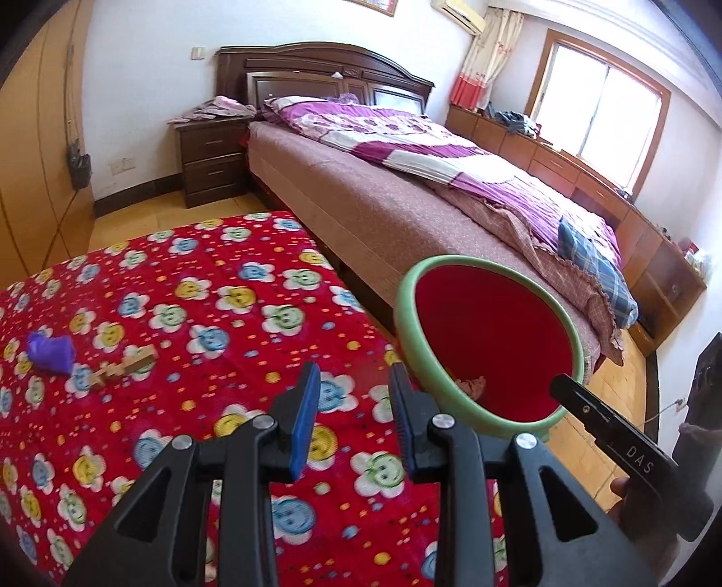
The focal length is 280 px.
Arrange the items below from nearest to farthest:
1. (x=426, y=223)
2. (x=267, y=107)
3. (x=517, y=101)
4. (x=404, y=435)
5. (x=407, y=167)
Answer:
(x=404, y=435), (x=426, y=223), (x=407, y=167), (x=267, y=107), (x=517, y=101)

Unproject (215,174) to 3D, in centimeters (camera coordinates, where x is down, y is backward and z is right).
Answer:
(-72.2, -135.5, -82.8)

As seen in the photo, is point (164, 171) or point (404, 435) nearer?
point (404, 435)

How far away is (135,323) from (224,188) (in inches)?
60.51

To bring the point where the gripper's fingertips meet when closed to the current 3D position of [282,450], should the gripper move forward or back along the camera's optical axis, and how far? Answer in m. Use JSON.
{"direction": "back", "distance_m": 0.062}

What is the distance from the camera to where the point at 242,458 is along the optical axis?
0.193 feet

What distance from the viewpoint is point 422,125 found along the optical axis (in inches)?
70.77

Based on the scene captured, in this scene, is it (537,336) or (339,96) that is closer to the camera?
(537,336)

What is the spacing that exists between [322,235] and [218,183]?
88.2cm

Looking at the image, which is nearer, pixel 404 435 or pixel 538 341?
pixel 404 435

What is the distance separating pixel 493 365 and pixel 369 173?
2.532 ft

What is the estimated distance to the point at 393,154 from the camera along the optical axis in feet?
3.18

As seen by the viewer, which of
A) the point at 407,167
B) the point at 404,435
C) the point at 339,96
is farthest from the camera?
the point at 339,96

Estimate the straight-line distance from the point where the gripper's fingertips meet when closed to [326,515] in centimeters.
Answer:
10.7

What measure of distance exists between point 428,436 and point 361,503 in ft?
0.41

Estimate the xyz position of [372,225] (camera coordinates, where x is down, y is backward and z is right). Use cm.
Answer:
(-22.4, -82.8, 4.7)

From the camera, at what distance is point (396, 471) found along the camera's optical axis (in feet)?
0.56

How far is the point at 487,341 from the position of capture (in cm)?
40.6

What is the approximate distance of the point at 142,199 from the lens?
135.3 cm

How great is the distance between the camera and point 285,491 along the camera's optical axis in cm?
14.6

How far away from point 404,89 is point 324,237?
2.10 meters

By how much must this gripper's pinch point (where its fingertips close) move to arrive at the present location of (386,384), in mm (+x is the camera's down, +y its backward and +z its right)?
(34, -84, 23)

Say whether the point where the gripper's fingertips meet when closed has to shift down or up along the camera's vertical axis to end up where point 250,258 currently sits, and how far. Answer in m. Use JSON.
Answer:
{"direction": "up", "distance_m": 0.082}

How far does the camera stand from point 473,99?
239.0cm

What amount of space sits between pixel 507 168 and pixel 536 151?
1.19 m

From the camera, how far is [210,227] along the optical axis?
33.7cm

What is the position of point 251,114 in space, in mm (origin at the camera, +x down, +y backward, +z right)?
(-1089, -1291, -630)
